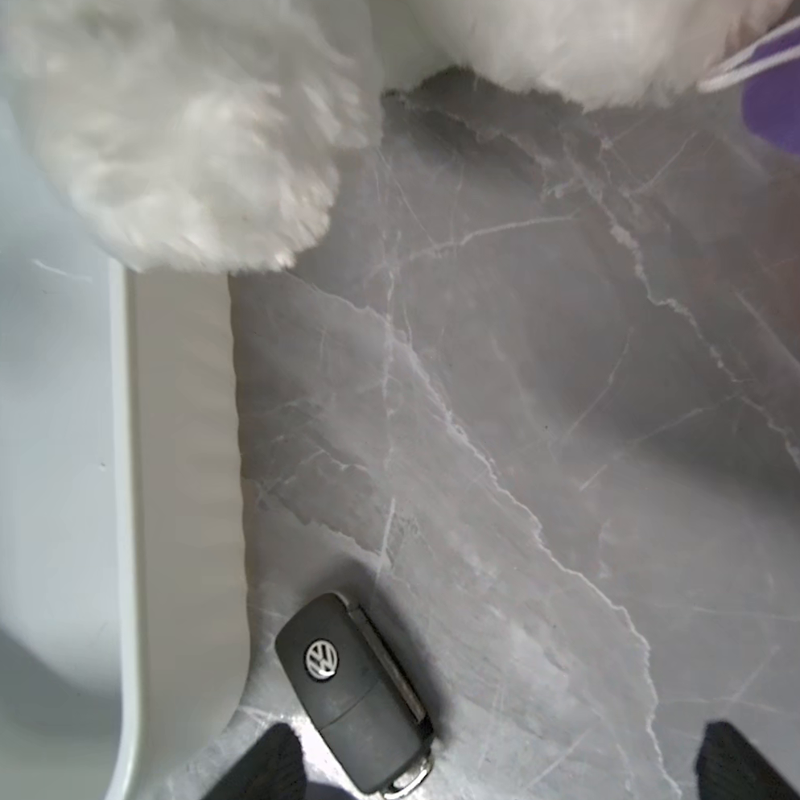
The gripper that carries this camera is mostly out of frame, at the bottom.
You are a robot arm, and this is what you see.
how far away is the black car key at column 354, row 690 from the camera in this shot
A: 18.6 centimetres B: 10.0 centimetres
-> A: 18.6 centimetres
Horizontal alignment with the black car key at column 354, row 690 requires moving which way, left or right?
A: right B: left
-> B: left
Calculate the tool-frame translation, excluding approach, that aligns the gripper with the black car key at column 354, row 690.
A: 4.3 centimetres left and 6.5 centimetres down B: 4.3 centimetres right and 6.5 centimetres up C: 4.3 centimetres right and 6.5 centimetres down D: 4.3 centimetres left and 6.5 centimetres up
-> A: 4.3 centimetres left and 6.5 centimetres down
